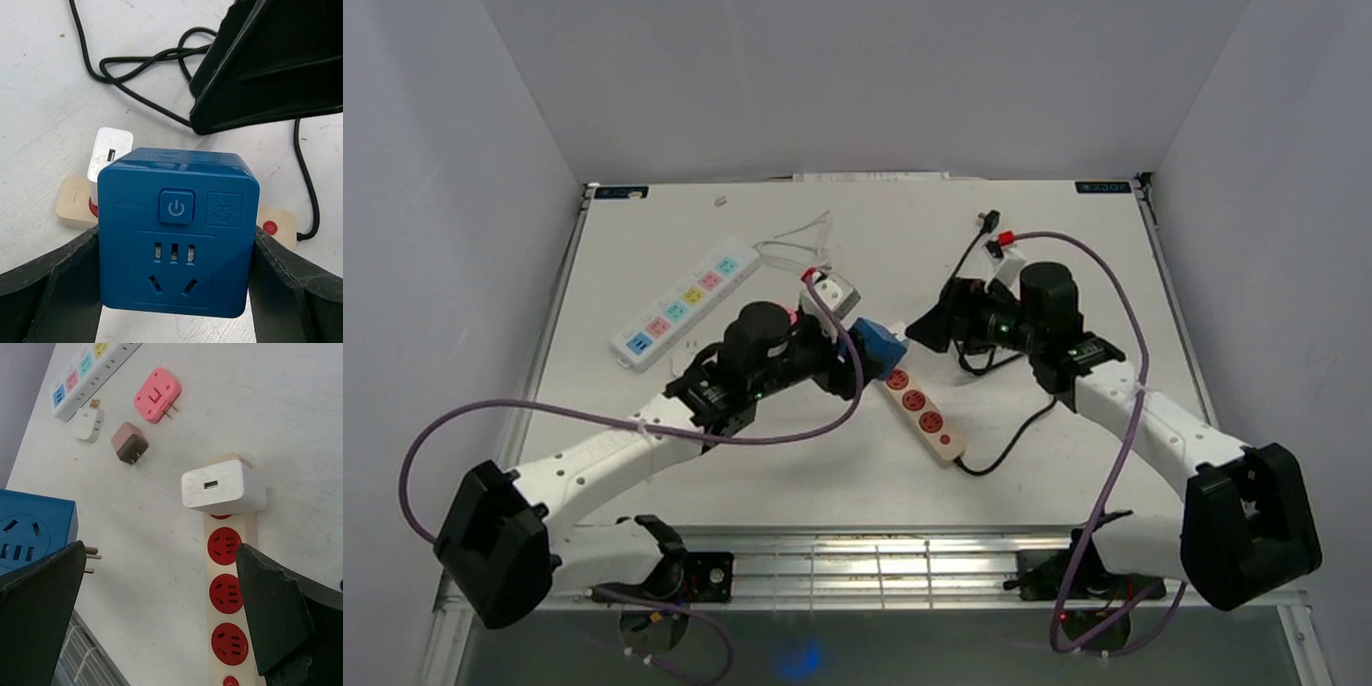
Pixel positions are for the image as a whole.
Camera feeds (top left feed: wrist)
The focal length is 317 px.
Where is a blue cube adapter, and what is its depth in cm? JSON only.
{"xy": [175, 233], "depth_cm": 11.7}
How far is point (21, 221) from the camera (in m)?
0.318
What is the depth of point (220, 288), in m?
0.121
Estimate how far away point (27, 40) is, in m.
0.396
